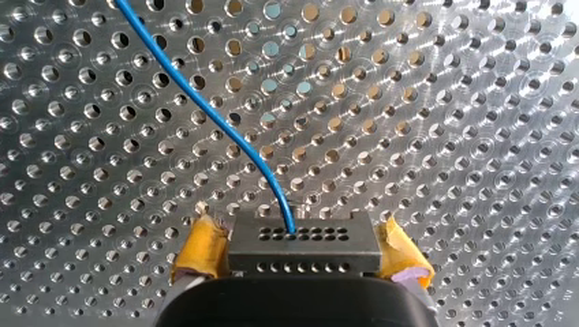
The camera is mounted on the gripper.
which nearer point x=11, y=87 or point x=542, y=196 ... Point x=11, y=87.
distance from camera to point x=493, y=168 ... 25.8 cm.
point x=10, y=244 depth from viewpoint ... 27.3 cm.
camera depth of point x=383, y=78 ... 23.3 cm.
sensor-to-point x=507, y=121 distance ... 24.5 cm.
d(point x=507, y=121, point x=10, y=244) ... 32.5 cm.
